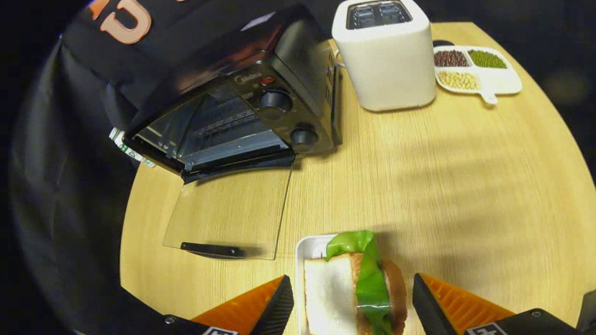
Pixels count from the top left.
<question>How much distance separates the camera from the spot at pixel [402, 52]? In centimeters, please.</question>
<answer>23.5 cm</answer>
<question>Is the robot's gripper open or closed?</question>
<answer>The gripper is open, with its two fingers spread apart.</answer>
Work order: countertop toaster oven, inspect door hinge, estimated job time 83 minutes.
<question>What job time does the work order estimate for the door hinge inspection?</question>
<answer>83 minutes</answer>
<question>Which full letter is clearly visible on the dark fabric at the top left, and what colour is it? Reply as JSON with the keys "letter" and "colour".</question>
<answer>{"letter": "U", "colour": "orange"}</answer>
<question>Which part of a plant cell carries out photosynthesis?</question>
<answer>Photosynthesis takes place in the chloroplasts.</answer>
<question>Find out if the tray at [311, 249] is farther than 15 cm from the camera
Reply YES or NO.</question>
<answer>YES</answer>
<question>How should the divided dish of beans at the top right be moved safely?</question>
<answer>Keep it level and move it slowly so that the beans don't spill or mix.</answer>
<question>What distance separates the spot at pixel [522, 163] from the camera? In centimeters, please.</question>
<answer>20.9 cm</answer>
